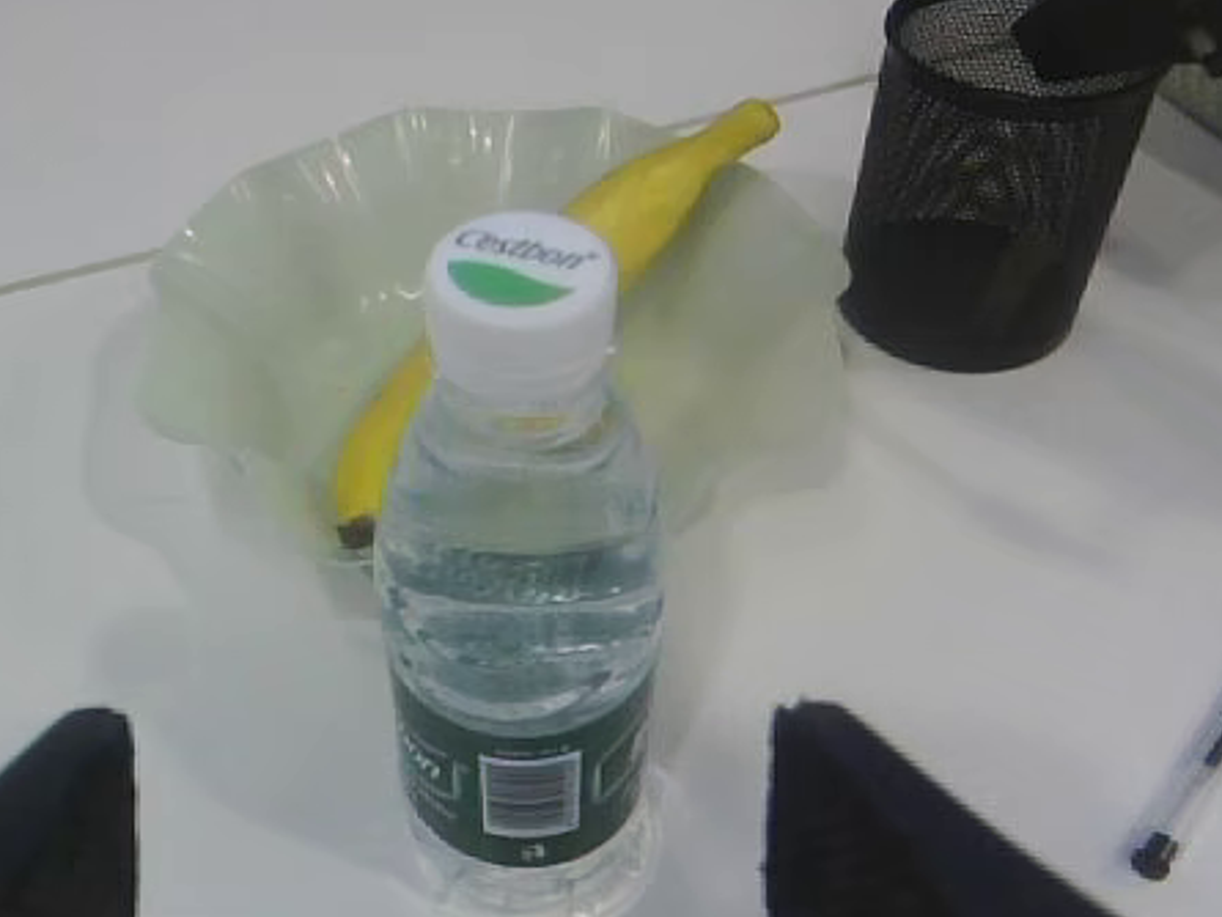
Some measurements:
Is the bottle at pixel (520, 597) too wide for the fingers, given they open to 100 millimetres? Write 1 for yes and 0 for no. 0
How does the banana at pixel (635, 207) compare with the bottle at pixel (520, 597) in distance from the camera? Answer farther or closer. farther
From the banana at pixel (635, 207), which vertical direction in the image leads to the bottle at pixel (520, 597)? Say up or down. down
